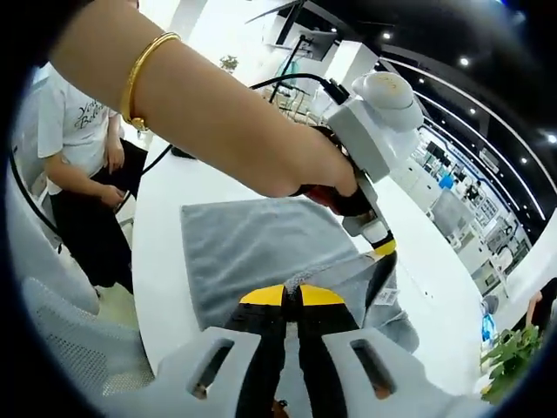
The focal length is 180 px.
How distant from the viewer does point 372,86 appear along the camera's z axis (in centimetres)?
10.0

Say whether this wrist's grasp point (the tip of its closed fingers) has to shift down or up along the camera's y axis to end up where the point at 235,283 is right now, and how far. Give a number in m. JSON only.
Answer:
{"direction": "down", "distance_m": 0.062}

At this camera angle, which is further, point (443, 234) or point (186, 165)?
point (443, 234)

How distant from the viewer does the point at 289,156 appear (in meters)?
0.11

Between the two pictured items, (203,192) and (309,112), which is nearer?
(203,192)

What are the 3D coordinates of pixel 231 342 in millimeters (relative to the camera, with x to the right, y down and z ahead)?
(-21, 54, 53)

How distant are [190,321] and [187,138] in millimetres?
217

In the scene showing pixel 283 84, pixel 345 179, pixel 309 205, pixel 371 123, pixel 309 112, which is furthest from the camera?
pixel 309 112

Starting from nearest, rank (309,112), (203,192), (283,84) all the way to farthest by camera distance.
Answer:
1. (203,192)
2. (283,84)
3. (309,112)

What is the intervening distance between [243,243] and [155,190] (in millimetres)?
212

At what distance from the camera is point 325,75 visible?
13.539ft

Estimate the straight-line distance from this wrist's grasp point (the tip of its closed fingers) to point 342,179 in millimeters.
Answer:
79

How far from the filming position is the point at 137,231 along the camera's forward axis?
0.736 feet

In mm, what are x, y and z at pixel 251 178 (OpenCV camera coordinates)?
(-23, -16, 114)

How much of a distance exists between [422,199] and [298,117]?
2.49 meters

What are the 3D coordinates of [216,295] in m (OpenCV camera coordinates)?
(-0.097, 0.127, 0.214)

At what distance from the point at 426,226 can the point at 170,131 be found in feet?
3.21

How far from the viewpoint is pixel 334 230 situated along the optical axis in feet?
1.37

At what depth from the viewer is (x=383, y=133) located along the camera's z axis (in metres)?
0.11

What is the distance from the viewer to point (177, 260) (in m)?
0.23

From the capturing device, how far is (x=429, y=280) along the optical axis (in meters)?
0.41

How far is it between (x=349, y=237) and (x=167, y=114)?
16.94 inches

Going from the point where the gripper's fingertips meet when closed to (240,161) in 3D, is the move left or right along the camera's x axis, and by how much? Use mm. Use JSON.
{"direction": "left", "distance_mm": 39}

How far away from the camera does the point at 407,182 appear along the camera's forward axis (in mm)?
2574

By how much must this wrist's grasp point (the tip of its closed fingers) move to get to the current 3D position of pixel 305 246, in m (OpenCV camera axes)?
(0.025, 0.030, 0.221)

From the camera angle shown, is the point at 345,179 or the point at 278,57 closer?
the point at 345,179

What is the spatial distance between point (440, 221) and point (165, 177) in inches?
101.47
